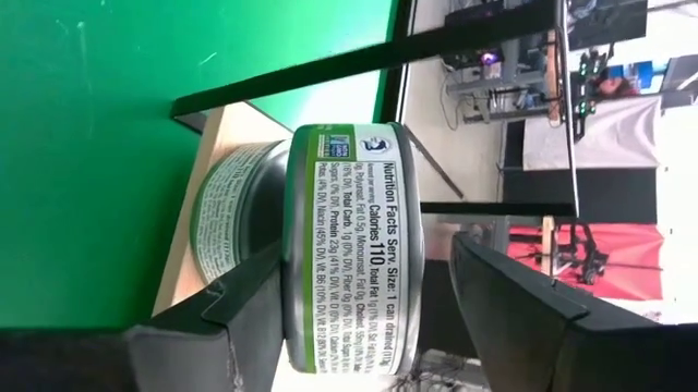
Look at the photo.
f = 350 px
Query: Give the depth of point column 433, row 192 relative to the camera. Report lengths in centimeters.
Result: around 300.3 cm
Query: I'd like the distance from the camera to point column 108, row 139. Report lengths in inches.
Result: around 6.4 in
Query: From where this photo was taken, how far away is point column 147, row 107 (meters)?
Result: around 0.179 m
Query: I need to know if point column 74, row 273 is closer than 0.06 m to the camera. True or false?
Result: false
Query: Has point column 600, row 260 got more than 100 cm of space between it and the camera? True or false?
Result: true
